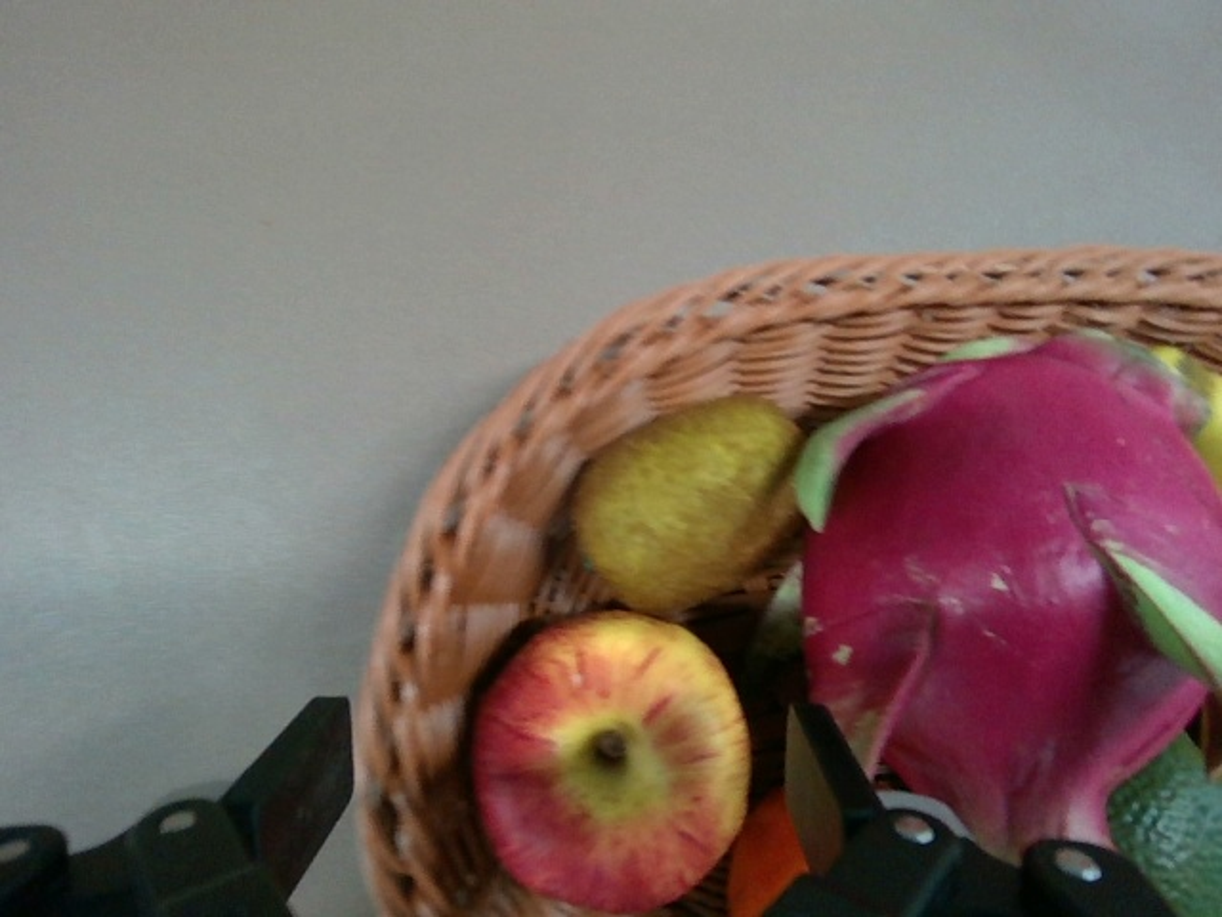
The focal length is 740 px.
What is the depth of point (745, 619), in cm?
23.8
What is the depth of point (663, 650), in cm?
17.9
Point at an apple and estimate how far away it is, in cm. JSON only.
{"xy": [608, 730], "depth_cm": 17.4}
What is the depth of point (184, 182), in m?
0.24
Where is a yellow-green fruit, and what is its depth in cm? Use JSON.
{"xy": [684, 505], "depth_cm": 18.4}
